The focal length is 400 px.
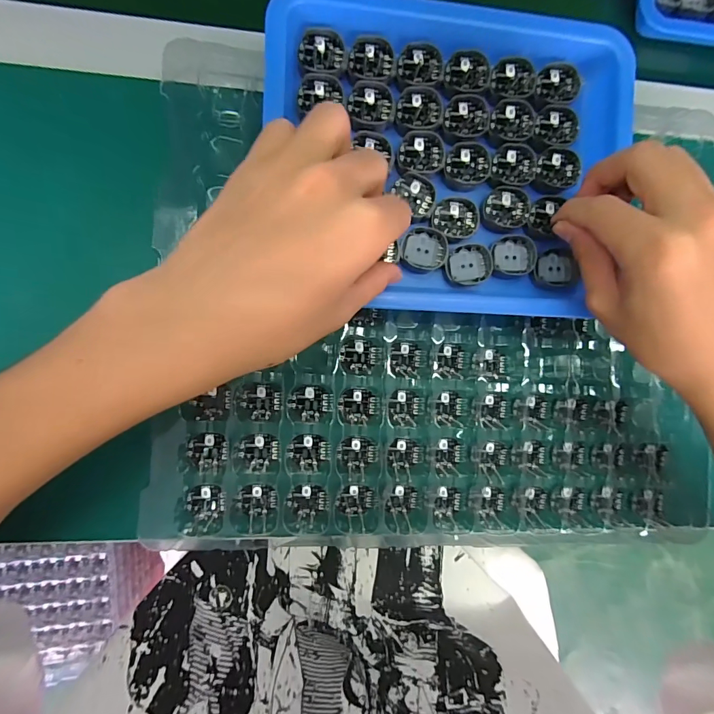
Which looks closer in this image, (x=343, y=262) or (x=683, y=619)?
(x=343, y=262)

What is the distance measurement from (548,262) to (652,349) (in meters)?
0.083

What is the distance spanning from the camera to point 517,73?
0.250 m

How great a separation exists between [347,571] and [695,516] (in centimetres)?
25.8

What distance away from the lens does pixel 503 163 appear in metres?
0.251

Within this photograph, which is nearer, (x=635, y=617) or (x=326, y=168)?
(x=326, y=168)

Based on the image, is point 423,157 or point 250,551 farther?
point 250,551

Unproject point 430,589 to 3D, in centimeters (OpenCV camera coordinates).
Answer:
(6.3, 19.9, 34.4)

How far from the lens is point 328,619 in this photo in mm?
305

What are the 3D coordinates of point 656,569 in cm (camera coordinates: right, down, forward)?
(88.3, 62.6, 118.0)

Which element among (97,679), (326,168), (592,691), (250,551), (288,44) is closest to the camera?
(326,168)

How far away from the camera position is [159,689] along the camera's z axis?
0.207 metres

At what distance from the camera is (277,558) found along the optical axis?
0.327 m

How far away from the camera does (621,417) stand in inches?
11.58

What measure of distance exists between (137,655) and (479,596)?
0.263 meters

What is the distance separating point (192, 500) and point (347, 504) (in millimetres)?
98

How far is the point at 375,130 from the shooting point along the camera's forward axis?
24.2 cm

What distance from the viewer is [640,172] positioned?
0.195m

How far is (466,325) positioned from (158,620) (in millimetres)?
267

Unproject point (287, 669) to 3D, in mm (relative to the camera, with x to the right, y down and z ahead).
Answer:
(-45, 202, 258)

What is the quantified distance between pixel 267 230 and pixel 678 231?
17.7cm

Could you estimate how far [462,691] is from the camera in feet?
0.840

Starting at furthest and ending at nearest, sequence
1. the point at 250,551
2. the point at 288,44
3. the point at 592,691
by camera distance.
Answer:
the point at 592,691
the point at 250,551
the point at 288,44
